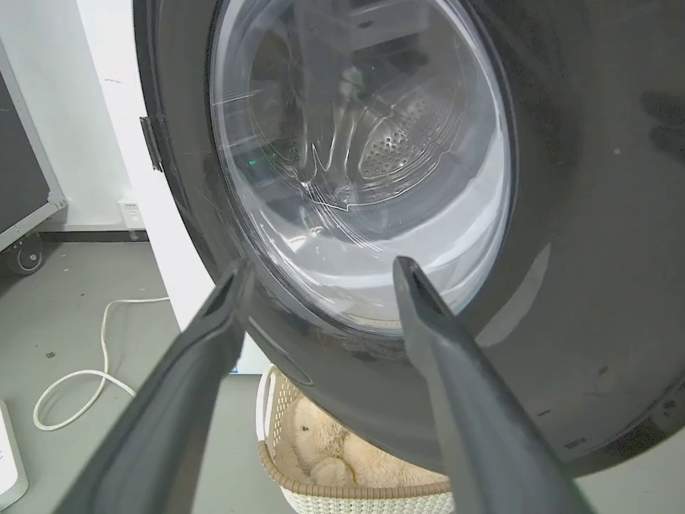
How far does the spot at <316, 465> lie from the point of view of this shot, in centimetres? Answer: 45.9 centimetres
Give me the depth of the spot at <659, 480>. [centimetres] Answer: 51.9 centimetres
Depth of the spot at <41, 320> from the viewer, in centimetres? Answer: 85.0 centimetres
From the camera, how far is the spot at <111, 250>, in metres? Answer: 1.118 metres
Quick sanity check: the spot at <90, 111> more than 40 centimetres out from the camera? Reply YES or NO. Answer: YES
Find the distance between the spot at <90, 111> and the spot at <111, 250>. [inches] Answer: 17.2 inches
